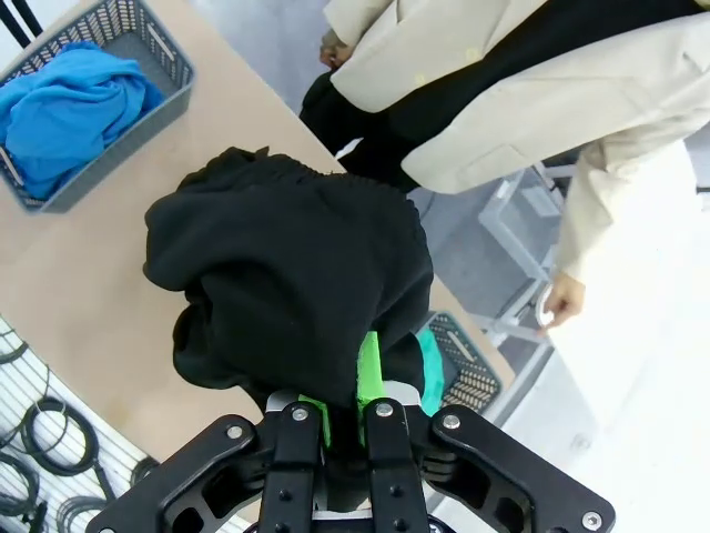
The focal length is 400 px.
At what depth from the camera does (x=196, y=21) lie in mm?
574

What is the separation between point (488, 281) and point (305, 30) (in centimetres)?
146.3

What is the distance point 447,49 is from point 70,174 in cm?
56.7

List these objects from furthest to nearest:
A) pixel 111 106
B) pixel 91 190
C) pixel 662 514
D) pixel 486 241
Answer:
pixel 486 241, pixel 662 514, pixel 91 190, pixel 111 106

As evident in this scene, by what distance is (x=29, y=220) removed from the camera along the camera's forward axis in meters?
0.50

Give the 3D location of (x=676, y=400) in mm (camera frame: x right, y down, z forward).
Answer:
(1360, 536, 1270)

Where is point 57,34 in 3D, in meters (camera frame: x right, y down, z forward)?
(-0.427, -0.341, 0.387)

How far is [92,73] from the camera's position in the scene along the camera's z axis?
359 millimetres

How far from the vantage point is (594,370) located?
100.5 cm

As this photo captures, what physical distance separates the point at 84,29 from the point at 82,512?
0.95 metres

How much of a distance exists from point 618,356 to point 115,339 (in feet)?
4.28

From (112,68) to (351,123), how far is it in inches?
22.14

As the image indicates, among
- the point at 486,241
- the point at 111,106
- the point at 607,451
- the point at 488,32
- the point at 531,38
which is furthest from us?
the point at 486,241

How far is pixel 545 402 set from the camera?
187.8 centimetres

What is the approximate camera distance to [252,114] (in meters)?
0.63

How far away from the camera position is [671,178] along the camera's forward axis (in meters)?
1.19

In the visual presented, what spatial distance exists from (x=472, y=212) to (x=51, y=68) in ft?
5.98

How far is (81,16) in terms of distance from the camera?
39.7cm

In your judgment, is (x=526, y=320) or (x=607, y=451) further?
(x=526, y=320)

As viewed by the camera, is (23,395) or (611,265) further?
(611,265)

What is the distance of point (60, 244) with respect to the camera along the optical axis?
1.710ft

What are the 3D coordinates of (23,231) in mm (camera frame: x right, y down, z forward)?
(-535, -68, 493)

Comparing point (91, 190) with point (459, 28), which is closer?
point (459, 28)
